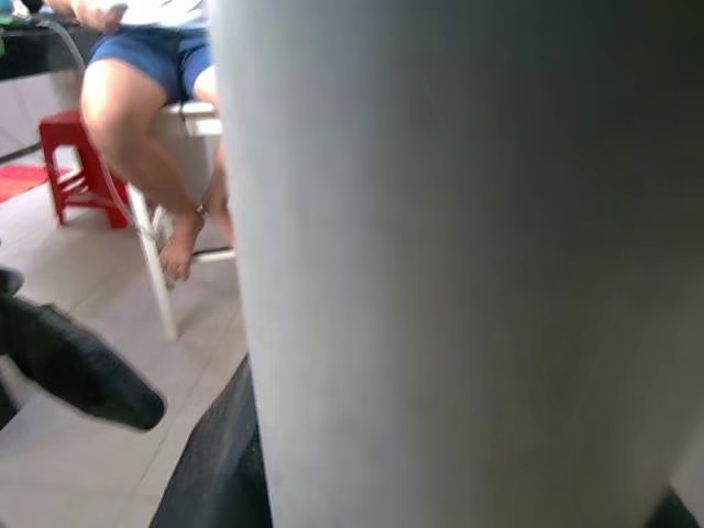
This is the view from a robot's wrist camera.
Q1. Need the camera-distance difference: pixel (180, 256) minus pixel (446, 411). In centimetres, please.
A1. 92.4

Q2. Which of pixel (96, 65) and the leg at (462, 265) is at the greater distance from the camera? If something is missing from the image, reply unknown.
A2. pixel (96, 65)

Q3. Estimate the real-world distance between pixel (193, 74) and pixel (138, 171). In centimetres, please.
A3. 22.0

